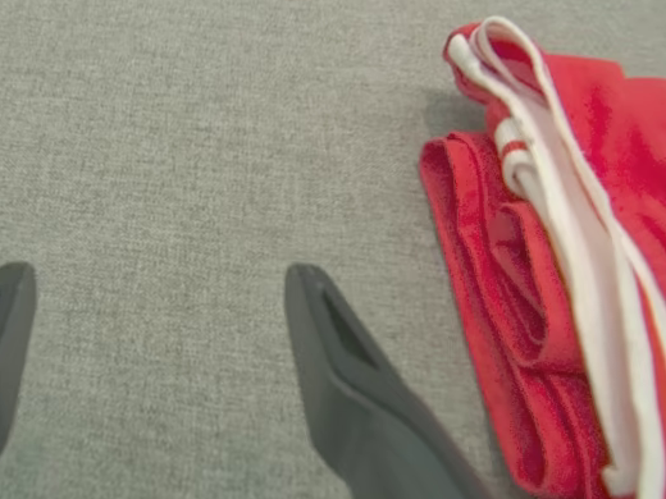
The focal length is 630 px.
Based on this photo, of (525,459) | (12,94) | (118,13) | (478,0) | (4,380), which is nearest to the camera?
(4,380)

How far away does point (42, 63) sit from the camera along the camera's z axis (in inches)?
7.64

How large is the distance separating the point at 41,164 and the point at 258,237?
66 millimetres

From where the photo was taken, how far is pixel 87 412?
13.0 centimetres

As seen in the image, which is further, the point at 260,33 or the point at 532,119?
the point at 260,33

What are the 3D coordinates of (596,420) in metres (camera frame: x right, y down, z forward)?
(0.052, 0.035, 0.147)

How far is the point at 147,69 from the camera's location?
0.204 metres

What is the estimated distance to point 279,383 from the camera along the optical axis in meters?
0.148

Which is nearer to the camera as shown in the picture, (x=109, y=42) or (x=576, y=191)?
(x=576, y=191)

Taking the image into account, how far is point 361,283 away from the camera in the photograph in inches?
6.69

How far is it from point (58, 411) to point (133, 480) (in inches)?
0.89

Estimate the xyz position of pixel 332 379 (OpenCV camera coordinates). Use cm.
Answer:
(0.0, 1.6, 8.3)

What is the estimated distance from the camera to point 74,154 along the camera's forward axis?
0.564ft

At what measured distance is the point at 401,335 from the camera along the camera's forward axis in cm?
16.4

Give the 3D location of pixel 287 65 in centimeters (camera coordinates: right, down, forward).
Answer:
(-1.5, -6.4, 22.1)

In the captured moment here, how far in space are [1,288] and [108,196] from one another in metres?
0.083

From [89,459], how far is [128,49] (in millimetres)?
145

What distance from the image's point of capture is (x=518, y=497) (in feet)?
0.491

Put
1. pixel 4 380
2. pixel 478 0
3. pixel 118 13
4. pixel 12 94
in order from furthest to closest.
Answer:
1. pixel 478 0
2. pixel 118 13
3. pixel 12 94
4. pixel 4 380

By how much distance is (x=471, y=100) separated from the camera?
0.749 ft

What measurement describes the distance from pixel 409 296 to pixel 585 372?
4.1 centimetres

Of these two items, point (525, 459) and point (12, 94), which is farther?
point (12, 94)

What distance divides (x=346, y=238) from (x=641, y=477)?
82 mm
